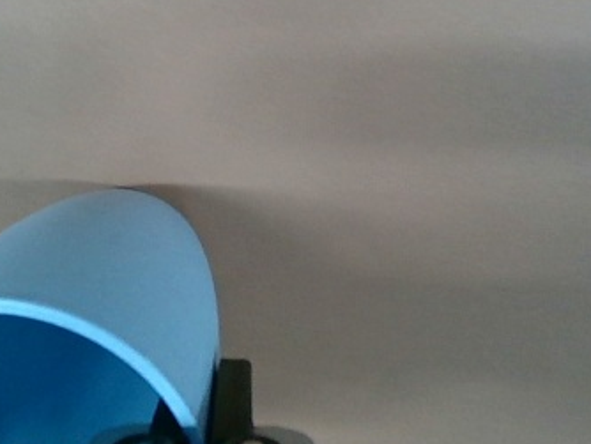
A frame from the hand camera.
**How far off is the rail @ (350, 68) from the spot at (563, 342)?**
Not found

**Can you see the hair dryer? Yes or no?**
No

**How far do you reckon the spot at (4, 61) is from the spot at (487, 267)?**
Approx. 16.8 cm

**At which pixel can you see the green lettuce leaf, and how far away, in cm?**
Can't see any green lettuce leaf

